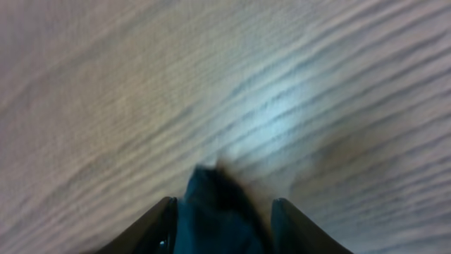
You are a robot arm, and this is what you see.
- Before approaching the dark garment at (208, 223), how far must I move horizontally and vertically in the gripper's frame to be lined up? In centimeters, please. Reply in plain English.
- To center the dark garment at (208, 223) on the tool axis, the gripper moves 0.9cm to the left and 4.1cm down.
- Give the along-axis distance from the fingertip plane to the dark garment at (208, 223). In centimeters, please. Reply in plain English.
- Depth-wise, along the approach, the dark garment at (208, 223) lies in front of the fingers by 3.1cm.
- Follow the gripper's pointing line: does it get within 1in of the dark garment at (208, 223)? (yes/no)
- No.
